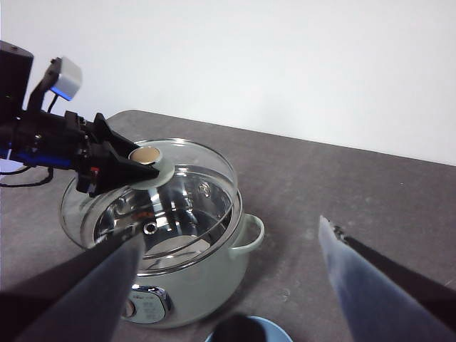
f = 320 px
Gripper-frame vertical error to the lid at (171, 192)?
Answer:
The gripper's vertical error to the lid at (171, 192), expressed in its own frame, is 16.1 cm down.
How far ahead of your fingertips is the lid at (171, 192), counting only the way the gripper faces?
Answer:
38.2 cm from the fingertips.
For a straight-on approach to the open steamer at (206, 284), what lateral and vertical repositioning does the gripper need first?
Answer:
The offset is 3.5 cm left and 21.7 cm down.
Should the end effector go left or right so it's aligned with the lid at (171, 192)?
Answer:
Confirmed: left.
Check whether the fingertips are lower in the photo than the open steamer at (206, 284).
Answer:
No.
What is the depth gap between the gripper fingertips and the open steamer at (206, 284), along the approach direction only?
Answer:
21.9 cm.
